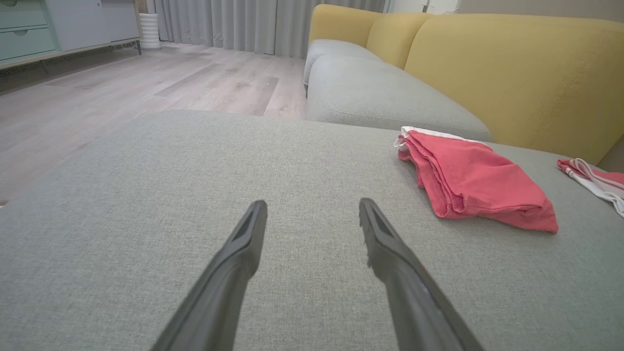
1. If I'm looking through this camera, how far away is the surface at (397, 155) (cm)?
37.5
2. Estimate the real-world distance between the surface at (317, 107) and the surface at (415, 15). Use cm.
137.3
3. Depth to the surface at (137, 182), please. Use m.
0.263
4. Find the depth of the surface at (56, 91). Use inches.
55.8
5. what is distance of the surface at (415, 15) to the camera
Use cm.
158.8
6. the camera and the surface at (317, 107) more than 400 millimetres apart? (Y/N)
Y.
